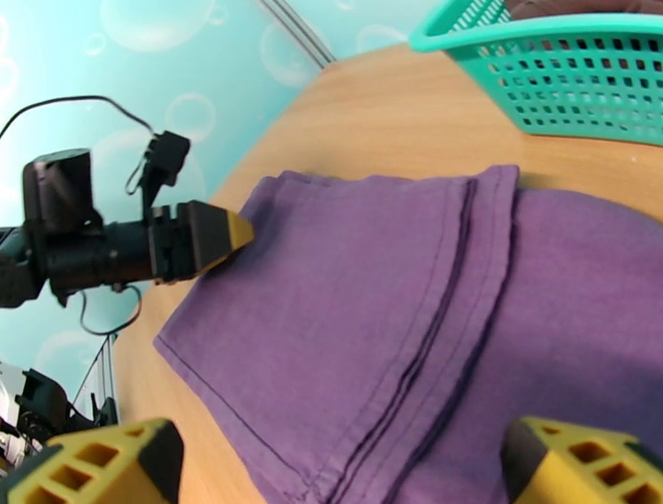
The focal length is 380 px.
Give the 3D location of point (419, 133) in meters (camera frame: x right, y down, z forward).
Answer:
(0.081, -0.111, 0.328)

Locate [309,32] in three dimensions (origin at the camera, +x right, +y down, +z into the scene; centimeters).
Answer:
(-4.9, -46.6, 68.3)

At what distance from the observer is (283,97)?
2.403 ft

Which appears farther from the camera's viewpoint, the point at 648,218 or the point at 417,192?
the point at 417,192

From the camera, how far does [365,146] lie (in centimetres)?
37.6

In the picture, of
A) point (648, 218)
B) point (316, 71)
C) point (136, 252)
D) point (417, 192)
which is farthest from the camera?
point (316, 71)

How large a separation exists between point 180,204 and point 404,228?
187 millimetres

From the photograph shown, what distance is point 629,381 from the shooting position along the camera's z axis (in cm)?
10.9

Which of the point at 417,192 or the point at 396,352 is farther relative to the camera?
the point at 417,192

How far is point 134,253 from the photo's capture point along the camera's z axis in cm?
28.0

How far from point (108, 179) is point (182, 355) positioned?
43.9cm

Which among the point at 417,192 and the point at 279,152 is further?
the point at 279,152

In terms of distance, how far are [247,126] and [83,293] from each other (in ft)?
1.54

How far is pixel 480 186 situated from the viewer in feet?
0.70

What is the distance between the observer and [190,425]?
0.957 ft

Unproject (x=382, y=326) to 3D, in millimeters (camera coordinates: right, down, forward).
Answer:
(30, 44, 215)

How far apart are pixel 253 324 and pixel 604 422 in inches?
10.24

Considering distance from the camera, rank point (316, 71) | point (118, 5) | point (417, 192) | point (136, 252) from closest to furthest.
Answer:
point (417, 192), point (136, 252), point (118, 5), point (316, 71)

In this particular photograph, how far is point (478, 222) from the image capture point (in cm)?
20.5

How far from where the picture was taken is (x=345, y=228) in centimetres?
28.8

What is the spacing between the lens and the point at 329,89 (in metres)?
0.57

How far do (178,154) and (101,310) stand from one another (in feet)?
1.57

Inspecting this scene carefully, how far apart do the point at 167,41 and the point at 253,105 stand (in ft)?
0.77
